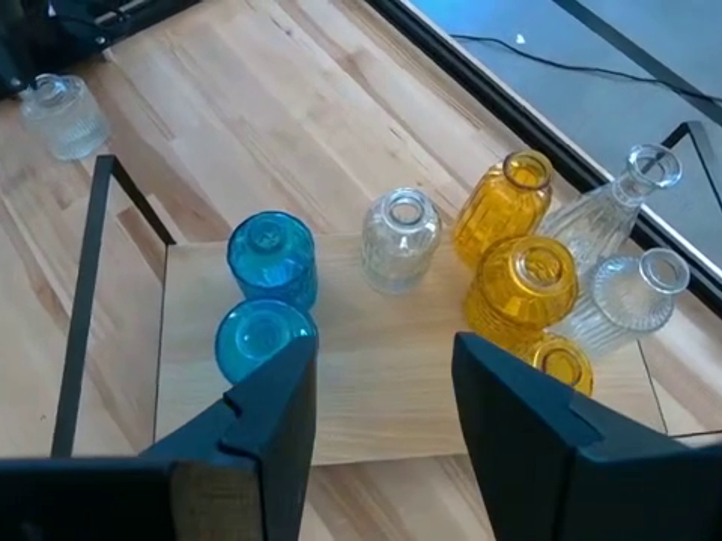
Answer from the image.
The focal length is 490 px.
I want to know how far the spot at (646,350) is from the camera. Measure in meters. 0.467 m
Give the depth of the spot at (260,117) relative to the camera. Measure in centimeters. 55.5 cm
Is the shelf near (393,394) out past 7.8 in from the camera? Yep
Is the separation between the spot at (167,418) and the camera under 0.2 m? Nope
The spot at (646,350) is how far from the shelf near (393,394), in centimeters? 25.2 cm
